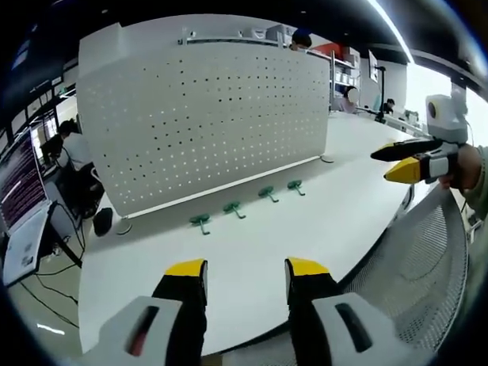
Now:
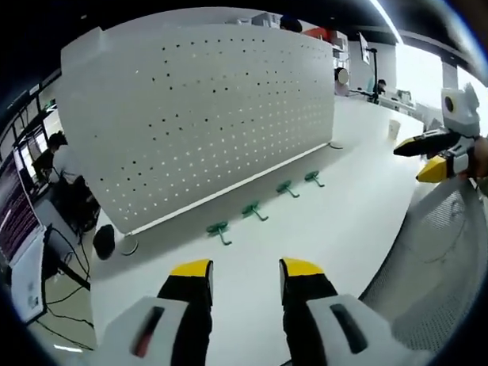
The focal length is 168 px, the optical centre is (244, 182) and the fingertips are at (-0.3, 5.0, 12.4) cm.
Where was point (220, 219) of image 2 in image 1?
[203, 212]
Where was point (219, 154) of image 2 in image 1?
[210, 156]
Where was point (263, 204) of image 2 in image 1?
[243, 205]
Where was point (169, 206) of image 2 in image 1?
[163, 197]
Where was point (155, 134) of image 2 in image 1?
[156, 134]
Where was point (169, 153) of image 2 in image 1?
[167, 151]
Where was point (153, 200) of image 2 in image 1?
[149, 190]
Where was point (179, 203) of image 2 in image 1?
[172, 195]
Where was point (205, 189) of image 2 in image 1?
[196, 186]
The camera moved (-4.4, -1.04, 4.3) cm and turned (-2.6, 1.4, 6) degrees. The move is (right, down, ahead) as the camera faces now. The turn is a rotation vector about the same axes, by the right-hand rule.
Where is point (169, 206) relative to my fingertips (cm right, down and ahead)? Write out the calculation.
In image 1: (163, 197)
Lens distortion: small
With the camera's turn undone = (163, 197) rotated by (2.6, -1.4, -6) degrees = (160, 198)
Shift in x = 160 - 169 = -9 px, too small to triangulate
Depth: about 33.6 cm
Right of the camera: about -16.1 cm
Down from the camera: about 5.3 cm
Offset = (right, down, depth) - fingertips = (-16.1, 5.3, 33.6) - (-0.3, 5.0, 12.4) = (-15.8, 0.3, 21.2) cm
Between the fingers? no
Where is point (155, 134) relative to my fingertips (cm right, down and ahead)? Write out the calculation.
In image 1: (156, 134)
Lens distortion: too large to triangulate
Depth: about 25.8 cm
Right of the camera: about -15.6 cm
Down from the camera: about -8.4 cm
Offset = (right, down, depth) - fingertips = (-15.6, -8.4, 25.8) - (-0.3, 5.0, 12.4) = (-15.3, -13.4, 13.4) cm
Between the fingers? no
